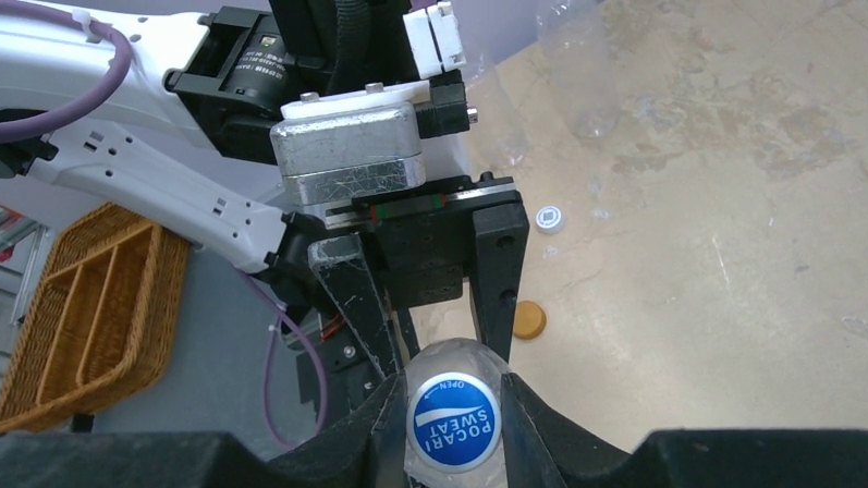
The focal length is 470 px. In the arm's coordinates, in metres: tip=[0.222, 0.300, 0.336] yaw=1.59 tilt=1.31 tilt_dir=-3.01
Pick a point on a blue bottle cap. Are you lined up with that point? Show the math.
Blue bottle cap: at (452, 416)
Where the gripper would land if it went straight down: (454, 383)
Error right in the picture: about 0.005 m
Error up in the picture: about -0.013 m
Picture right, in the arm's axes = (cos(yaw), sin(yaw)) = (cos(1.59), sin(1.59)) = (-0.019, 1.000)
Picture up, in the arm's axes = (-sin(yaw), cos(yaw)) = (-1.000, -0.019)
Move = error right * picture right + error up * picture up = 0.005 * (-0.019, 1.000) + (-0.013) * (-1.000, -0.019) = (0.013, 0.005) m
New position = tip + move = (0.222, 0.300) + (0.013, 0.005) = (0.235, 0.305) m
Distance to move = sqrt(0.013^2 + 0.005^2) = 0.014 m
Lined up (within 0.02 m)? 0.014 < 0.02, so yes
